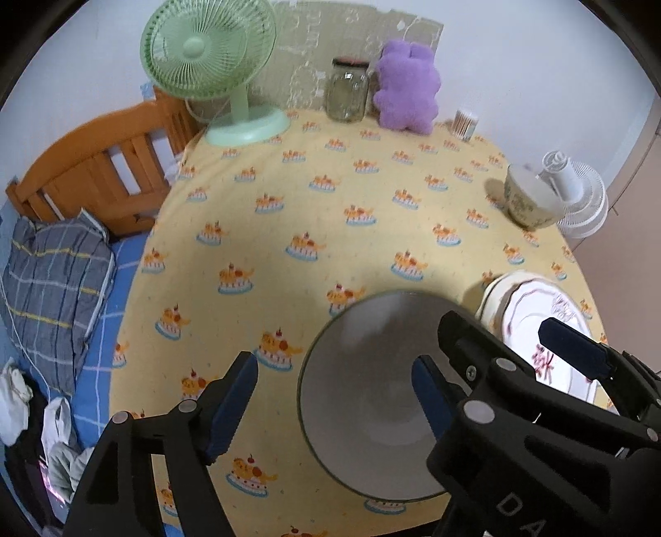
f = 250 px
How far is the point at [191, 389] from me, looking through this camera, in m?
~0.190 meters
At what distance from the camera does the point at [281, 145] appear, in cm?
~38.0 centimeters
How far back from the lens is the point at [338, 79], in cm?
~36.2 centimeters
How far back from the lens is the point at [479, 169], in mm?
~407 millimeters
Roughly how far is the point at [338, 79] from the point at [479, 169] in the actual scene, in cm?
~32.7 centimeters
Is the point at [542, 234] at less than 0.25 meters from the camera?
no
